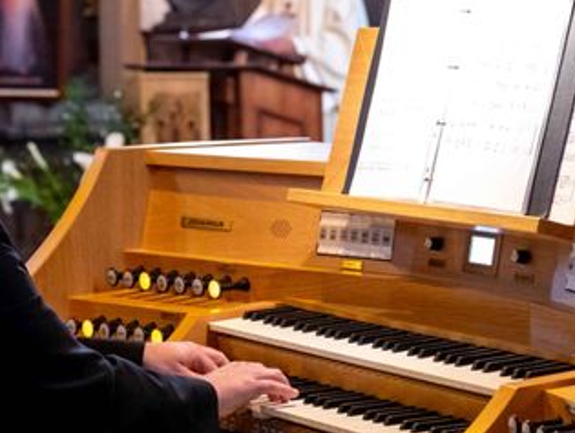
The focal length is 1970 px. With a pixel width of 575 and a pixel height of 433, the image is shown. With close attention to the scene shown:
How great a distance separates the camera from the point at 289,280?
4004mm

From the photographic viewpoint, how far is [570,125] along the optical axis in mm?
3251

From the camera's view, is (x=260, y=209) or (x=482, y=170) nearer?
(x=482, y=170)

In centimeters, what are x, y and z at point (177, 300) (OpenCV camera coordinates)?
(-23, 17, 409)

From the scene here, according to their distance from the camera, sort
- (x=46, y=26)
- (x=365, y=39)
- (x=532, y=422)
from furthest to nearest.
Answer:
(x=46, y=26) → (x=365, y=39) → (x=532, y=422)

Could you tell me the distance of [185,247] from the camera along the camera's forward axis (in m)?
4.30

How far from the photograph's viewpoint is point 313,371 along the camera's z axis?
11.9 ft

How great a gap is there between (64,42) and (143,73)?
20.0 inches

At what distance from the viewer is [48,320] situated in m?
3.01

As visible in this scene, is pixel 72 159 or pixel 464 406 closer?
pixel 464 406

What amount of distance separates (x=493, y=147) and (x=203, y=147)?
1171 millimetres

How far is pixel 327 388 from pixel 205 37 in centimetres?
807

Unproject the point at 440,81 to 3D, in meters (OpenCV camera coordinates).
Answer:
(0.28, -0.25, 3.59)

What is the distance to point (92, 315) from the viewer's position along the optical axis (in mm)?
4174

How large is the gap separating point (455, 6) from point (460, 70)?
0.13m

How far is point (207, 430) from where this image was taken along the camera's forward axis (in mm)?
3235

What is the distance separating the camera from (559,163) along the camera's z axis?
325cm

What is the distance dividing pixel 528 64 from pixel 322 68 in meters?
7.93

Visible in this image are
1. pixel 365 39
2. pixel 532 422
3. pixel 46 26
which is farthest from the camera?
pixel 46 26

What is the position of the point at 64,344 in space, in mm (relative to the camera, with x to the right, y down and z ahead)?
(-340, 195, 3021)

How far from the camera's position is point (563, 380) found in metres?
3.08

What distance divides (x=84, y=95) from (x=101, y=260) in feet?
25.1

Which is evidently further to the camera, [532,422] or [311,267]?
[311,267]
